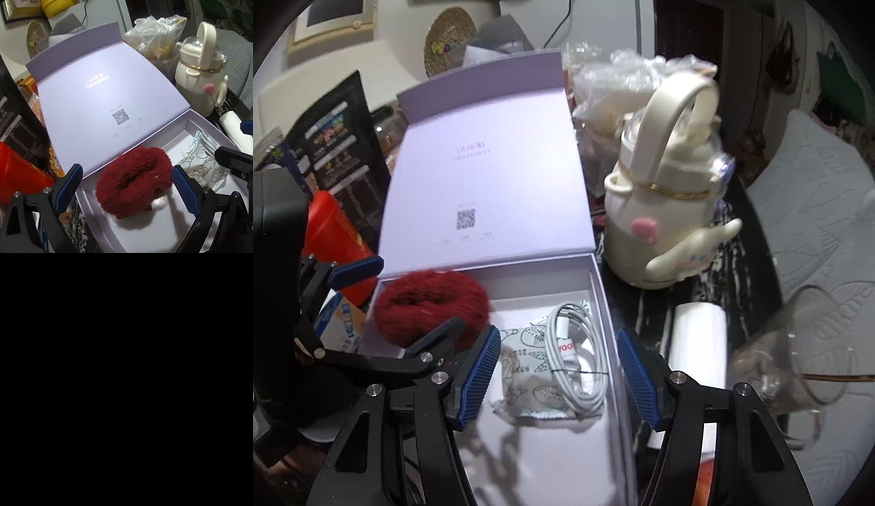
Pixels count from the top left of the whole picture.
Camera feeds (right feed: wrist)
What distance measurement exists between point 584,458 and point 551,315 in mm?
122

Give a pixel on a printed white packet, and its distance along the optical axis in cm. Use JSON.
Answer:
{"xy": [533, 374], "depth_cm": 14.5}

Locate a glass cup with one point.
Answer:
[798,358]

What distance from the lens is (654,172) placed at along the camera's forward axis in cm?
13.5

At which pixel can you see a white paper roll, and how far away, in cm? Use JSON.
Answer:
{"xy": [696, 335], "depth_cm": 17.4}

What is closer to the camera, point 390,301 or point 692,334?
point 390,301

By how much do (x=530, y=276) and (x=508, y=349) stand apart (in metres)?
0.075

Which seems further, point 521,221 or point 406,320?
point 521,221

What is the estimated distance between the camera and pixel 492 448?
0.152 metres

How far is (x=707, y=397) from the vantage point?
0.067 meters

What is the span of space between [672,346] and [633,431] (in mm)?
80

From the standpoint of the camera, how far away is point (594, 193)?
12.46 inches

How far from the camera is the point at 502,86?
234 millimetres

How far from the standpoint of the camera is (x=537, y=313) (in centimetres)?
22.8

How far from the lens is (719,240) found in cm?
16.0

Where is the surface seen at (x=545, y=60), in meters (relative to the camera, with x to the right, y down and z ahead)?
(-0.016, -0.247, 0.211)

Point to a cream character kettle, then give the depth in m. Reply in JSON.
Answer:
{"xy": [665, 218], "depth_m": 0.154}

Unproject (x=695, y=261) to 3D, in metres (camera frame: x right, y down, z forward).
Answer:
(0.105, -0.003, 0.164)

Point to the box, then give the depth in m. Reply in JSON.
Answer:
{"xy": [600, 297], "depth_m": 0.182}

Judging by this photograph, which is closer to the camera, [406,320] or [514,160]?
[406,320]

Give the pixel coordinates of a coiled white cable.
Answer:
(576, 358)

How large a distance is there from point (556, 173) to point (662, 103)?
0.129 meters

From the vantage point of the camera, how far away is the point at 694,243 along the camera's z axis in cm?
15.4
